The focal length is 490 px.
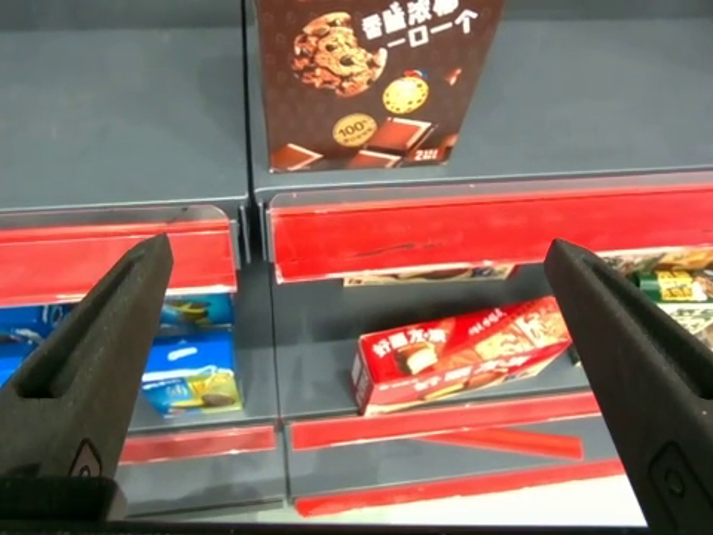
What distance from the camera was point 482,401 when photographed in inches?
24.36

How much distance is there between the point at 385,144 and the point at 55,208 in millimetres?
159

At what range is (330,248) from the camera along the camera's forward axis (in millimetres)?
252

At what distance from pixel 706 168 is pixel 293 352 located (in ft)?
1.545

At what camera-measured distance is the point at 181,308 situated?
1.854ft

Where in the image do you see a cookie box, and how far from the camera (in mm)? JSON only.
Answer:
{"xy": [367, 76], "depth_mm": 203}

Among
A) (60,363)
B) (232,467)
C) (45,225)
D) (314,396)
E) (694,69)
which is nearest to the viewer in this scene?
(60,363)

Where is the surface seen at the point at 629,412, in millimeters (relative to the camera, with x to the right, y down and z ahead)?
(52, 28, 94)

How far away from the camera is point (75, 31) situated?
11.23 inches

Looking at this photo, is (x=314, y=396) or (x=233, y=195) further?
(x=314, y=396)

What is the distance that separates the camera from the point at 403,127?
0.755 feet

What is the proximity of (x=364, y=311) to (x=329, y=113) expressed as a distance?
0.461 metres

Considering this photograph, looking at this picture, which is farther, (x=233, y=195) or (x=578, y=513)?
(x=578, y=513)

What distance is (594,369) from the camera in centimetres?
10.7

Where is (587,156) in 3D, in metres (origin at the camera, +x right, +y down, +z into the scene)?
(0.125, -0.060, 0.269)

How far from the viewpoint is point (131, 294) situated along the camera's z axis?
9.7cm

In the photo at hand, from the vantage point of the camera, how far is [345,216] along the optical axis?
245mm

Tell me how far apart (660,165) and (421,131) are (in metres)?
0.139
